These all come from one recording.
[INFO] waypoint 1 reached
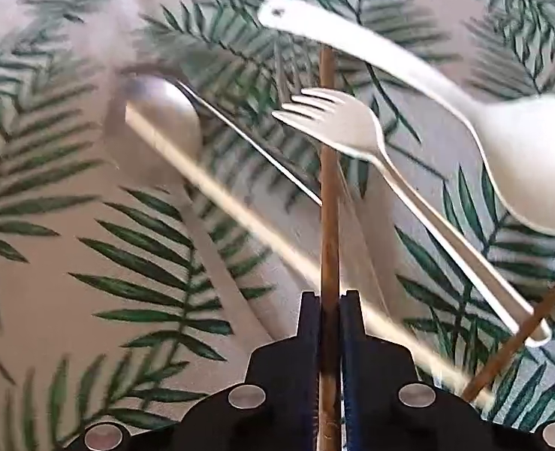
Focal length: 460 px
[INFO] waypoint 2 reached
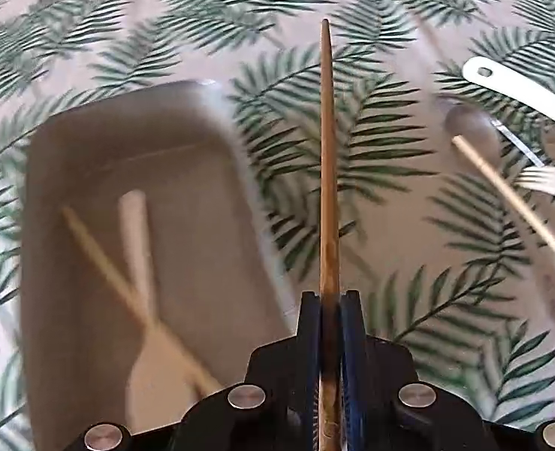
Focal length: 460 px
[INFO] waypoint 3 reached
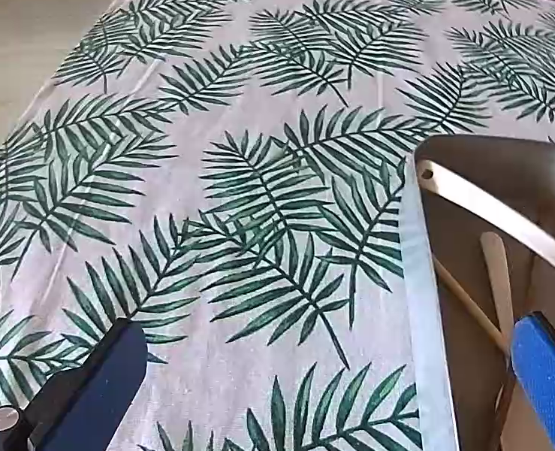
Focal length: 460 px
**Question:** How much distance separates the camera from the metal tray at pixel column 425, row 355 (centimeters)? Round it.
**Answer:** Approximately 20 centimeters

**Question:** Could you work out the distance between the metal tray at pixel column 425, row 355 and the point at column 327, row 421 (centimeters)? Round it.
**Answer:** Approximately 6 centimeters

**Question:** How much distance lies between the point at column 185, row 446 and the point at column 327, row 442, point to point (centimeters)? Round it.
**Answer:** Approximately 7 centimeters

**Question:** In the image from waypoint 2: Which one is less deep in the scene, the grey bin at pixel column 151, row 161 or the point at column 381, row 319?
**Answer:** The point at column 381, row 319

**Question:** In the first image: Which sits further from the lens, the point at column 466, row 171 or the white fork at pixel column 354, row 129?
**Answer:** The point at column 466, row 171

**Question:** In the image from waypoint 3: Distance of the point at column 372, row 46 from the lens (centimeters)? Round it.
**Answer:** Approximately 41 centimeters

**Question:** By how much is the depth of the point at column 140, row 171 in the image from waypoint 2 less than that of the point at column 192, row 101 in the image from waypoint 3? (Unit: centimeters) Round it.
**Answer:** 7 centimeters

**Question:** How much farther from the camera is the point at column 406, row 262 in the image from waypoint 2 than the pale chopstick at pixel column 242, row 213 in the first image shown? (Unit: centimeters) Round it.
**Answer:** 6 centimeters

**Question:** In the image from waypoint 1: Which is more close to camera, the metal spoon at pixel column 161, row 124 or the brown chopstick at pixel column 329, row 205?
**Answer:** The brown chopstick

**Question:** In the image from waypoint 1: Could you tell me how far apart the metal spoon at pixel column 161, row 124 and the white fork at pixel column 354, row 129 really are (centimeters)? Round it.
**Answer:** Approximately 9 centimeters

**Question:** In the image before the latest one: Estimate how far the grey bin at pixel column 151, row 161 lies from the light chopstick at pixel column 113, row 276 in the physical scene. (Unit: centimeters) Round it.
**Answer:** Approximately 8 centimeters

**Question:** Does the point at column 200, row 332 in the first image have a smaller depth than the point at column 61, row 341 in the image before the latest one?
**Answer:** Yep

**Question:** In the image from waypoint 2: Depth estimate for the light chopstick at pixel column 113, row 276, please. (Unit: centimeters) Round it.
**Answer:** Approximately 25 centimeters

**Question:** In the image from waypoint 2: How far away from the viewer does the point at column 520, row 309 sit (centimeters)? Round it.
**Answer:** Approximately 23 centimeters

